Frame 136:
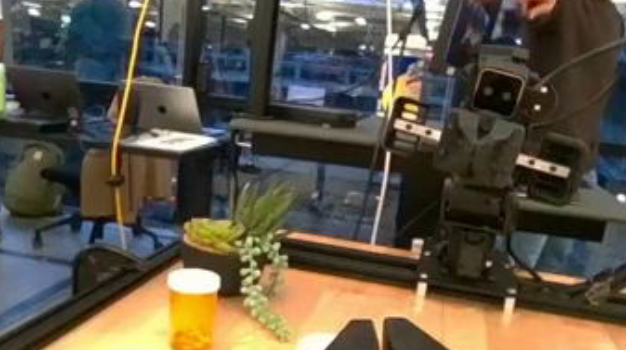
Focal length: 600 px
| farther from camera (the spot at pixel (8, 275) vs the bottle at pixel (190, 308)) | spot at pixel (8, 275) |
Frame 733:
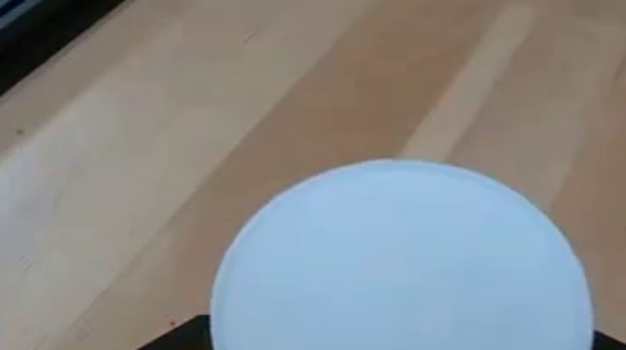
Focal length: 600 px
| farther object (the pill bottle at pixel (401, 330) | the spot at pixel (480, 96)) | spot at pixel (480, 96) |
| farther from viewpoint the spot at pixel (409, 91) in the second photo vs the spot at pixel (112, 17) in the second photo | spot at pixel (112, 17) in the second photo |
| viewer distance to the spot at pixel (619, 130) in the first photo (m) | 2.8 |
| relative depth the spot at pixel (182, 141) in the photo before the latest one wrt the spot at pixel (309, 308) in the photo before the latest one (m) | 1.6 |
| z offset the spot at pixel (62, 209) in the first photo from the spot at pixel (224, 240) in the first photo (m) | 3.1 |
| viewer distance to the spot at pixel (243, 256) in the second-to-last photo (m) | 0.6 |
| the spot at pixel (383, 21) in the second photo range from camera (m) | 0.2 |
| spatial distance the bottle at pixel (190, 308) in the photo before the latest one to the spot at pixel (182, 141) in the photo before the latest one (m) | 1.8 |
